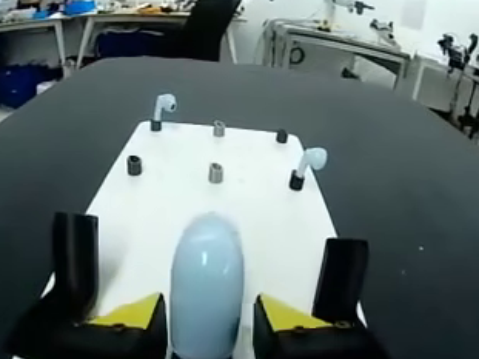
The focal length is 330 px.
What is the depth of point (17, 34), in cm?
261.7
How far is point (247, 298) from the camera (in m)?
0.15
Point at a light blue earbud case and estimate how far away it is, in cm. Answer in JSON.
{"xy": [207, 271], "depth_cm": 8.9}
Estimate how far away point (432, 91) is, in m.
3.04
